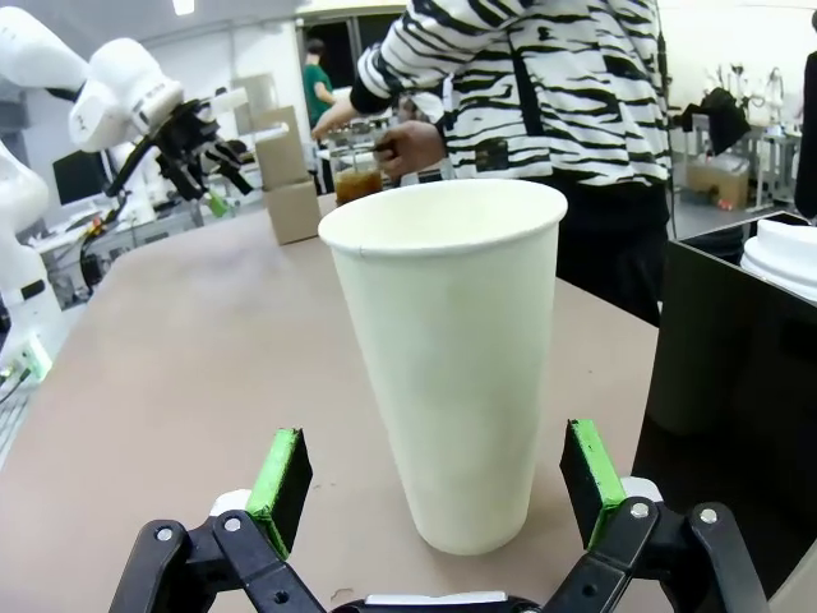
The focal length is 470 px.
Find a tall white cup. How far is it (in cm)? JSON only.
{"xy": [447, 359], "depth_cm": 14.7}
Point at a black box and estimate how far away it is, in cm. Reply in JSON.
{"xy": [728, 385], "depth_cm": 14.9}
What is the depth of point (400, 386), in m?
0.161
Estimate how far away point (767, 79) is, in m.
3.114
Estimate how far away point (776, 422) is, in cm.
12.9
